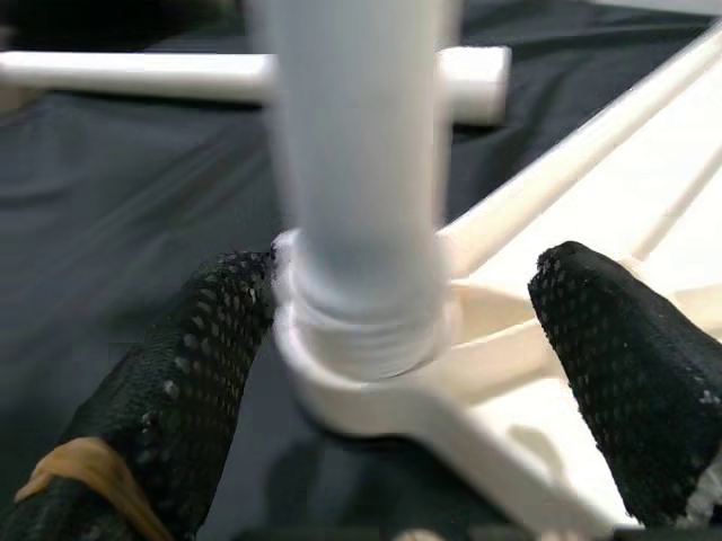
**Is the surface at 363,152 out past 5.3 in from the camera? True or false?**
false

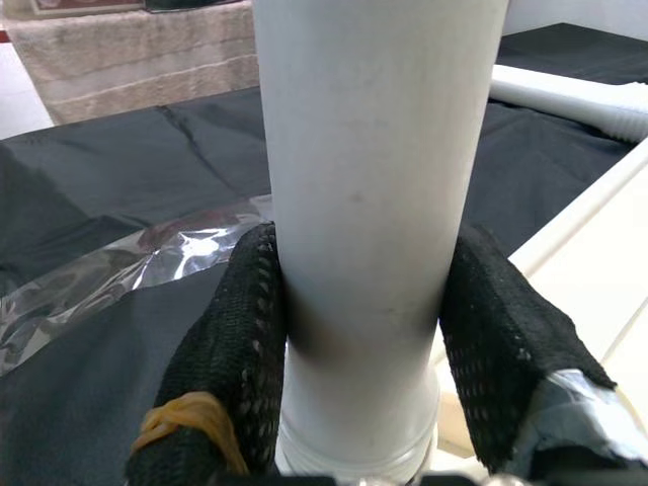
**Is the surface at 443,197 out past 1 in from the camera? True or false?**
true

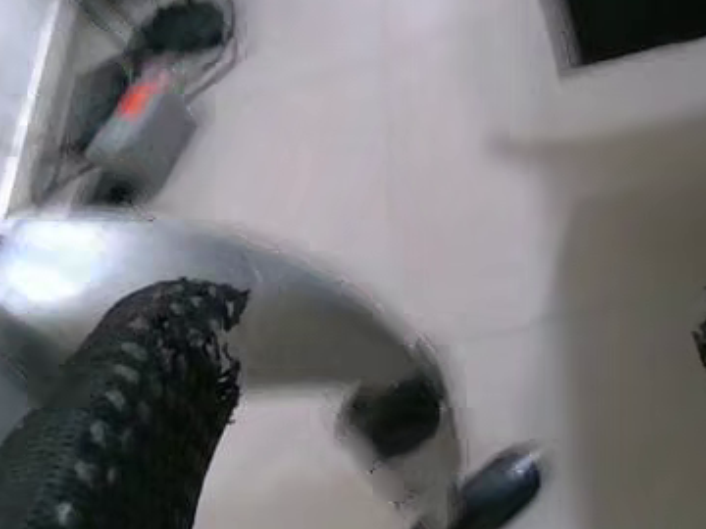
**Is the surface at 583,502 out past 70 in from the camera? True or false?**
false

